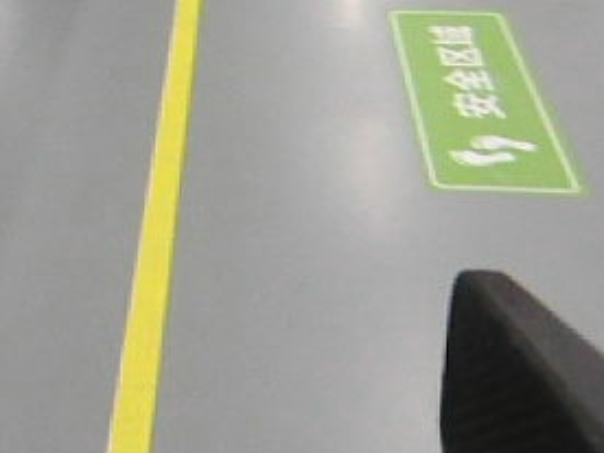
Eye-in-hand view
[request] Is point x=362, y=79 more than 140 cm from where the picture was taken? (Y/N)
[reply] Y
[request] Let me check the distance from point x=392, y=261 to point x=460, y=51. (Unit: cm) Digits only.
[reply] 83
[request] Is point x=392, y=261 less than 100 cm away from where the picture was taken? (Y/N)
[reply] N
[request] Which is nearer to the camera, would you say: point x=379, y=171 or point x=460, y=51?
[reply] point x=379, y=171
[request] Between point x=51, y=99 and point x=283, y=7, which is further from where the shot was taken?
[reply] point x=283, y=7
[request] Camera distance of point x=388, y=36 (cm)? Digits only.
[reply] 254
[request] How far is point x=362, y=79 located from point x=379, y=171 (cm)? Digits only.
[reply] 36
